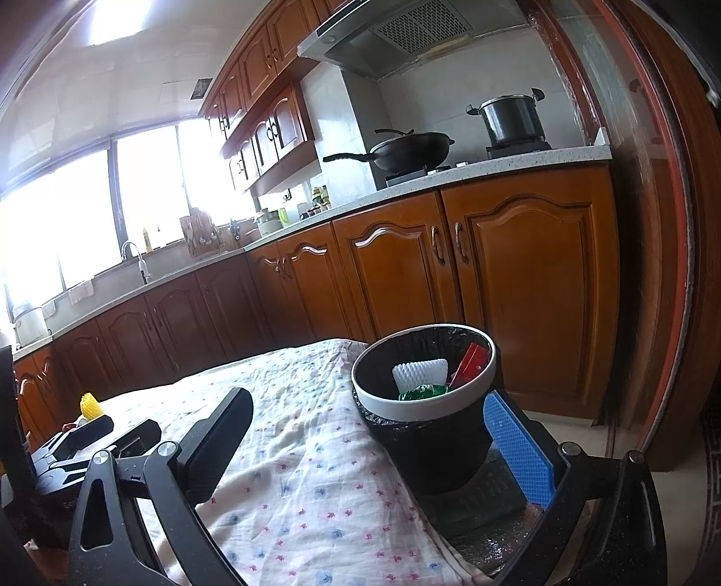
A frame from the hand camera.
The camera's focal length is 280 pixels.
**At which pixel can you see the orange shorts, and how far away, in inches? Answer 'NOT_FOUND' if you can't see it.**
NOT_FOUND

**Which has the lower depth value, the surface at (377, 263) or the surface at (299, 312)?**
The surface at (377, 263)

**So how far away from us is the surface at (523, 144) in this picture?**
24.9 in

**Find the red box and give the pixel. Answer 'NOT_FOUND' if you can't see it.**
(471, 363)

